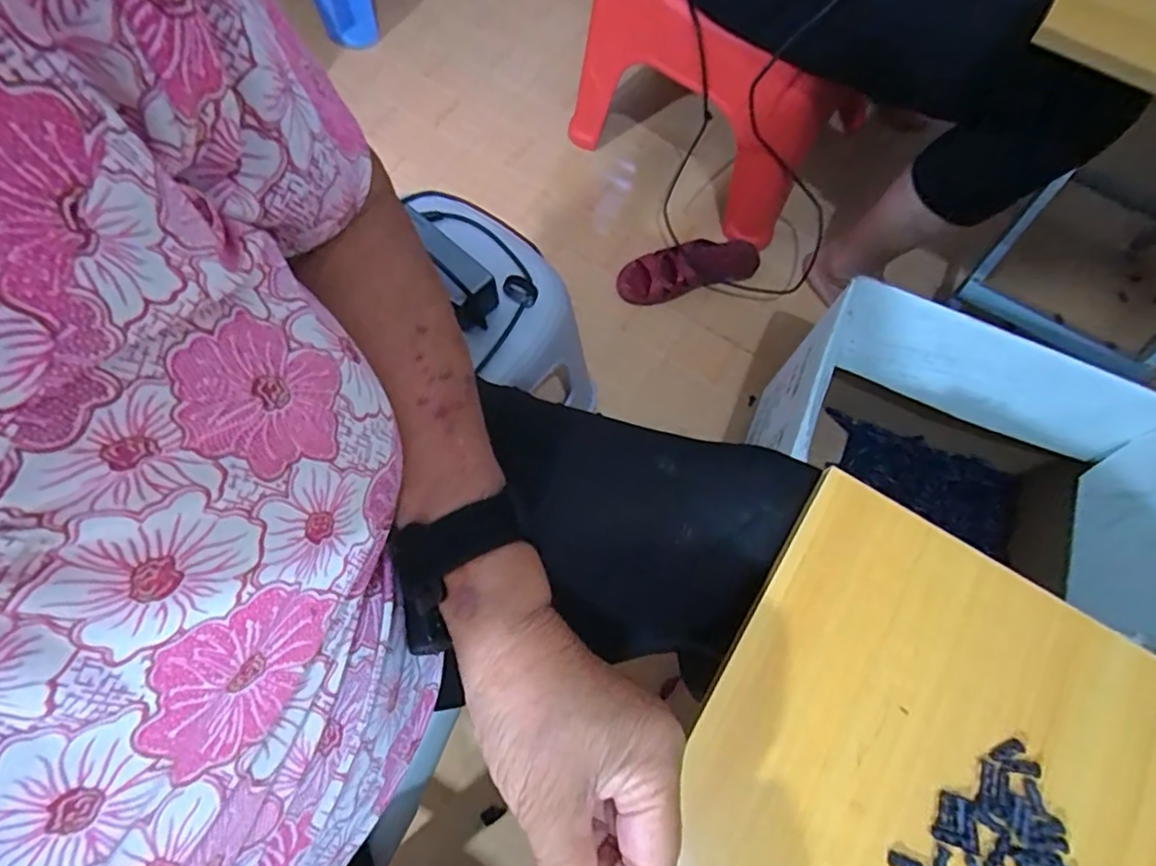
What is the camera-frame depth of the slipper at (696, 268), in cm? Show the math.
Edges: (616, 289), (757, 249)
Real size parallel to the image plane ≈ 23.7 cm
Size in the image = sqrt((757 - 616)^2 + (289 - 249)^2) = 147 px
Focal length ≈ 620 px
Distance = focal length * real size / size in the image = 620 * 23.7 / 147 = 100.0 cm
